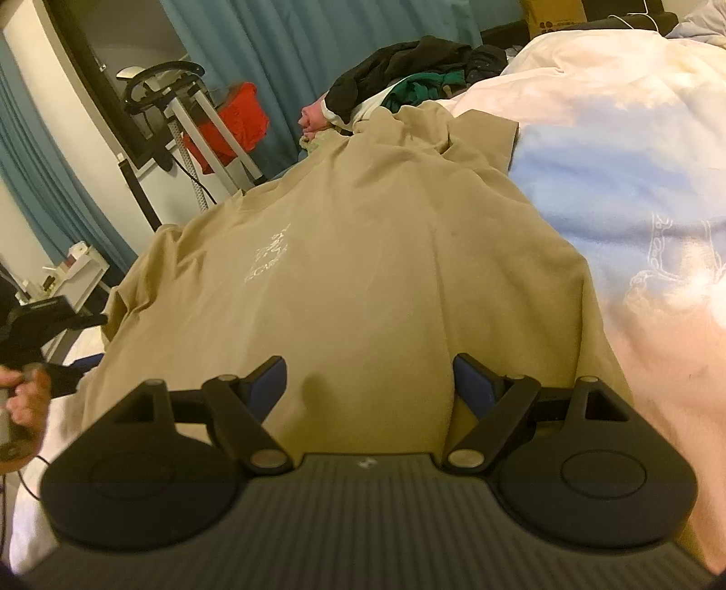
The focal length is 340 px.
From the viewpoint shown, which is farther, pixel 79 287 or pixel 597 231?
pixel 79 287

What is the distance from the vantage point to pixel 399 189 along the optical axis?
0.260m

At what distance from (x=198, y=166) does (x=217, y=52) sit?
493 millimetres

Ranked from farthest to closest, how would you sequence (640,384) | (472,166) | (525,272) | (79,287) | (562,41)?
(79,287) > (562,41) > (472,166) > (525,272) > (640,384)

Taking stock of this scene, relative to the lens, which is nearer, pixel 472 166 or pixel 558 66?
pixel 472 166

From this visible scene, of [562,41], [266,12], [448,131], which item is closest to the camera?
[448,131]

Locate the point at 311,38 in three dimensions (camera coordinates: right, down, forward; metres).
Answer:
(-0.234, -0.990, 1.100)

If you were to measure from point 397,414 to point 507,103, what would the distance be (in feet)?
1.124

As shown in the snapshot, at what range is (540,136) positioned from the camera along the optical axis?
0.262 metres

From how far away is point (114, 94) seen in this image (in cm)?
116.0

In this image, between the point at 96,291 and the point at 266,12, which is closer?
the point at 266,12

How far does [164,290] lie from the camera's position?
35.7 cm

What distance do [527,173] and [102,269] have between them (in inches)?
71.46

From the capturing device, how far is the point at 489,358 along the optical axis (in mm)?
149

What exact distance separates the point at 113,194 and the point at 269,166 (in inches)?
36.21

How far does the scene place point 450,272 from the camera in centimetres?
19.3

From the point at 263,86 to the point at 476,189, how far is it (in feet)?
4.208

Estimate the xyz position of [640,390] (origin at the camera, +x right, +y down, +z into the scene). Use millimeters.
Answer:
(112, 45, 100)

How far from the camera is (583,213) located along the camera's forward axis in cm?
18.1

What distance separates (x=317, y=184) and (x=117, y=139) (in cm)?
168.0

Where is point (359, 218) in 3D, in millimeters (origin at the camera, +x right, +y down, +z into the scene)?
(-8, -50, 265)

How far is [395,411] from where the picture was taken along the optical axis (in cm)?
14.6

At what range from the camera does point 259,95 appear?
1.164 metres
